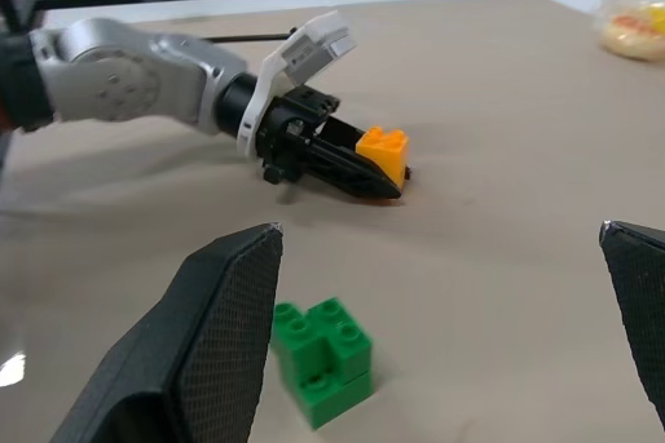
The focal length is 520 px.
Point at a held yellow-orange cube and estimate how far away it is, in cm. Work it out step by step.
Pixel: (381, 150)
Endpoints: (367, 131), (407, 165)
Size in the image = sqrt((407 - 367)**2 + (165 - 131)**2) = 52 px
Actual size ~ 3.6 cm
Distance = focal length * actual size / size in the image = 520 * 3.6 / 52 = 36.0 cm
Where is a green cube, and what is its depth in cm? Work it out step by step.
Pixel: (325, 358)
Endpoints: (292, 304), (354, 405)
Size in the image = sqrt((354 - 292)**2 + (405 - 304)**2) = 119 px
Actual size ~ 5.2 cm
Distance = focal length * actual size / size in the image = 520 * 5.2 / 119 = 22.7 cm
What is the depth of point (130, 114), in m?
0.34
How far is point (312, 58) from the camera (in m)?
0.34
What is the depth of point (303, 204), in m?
0.35
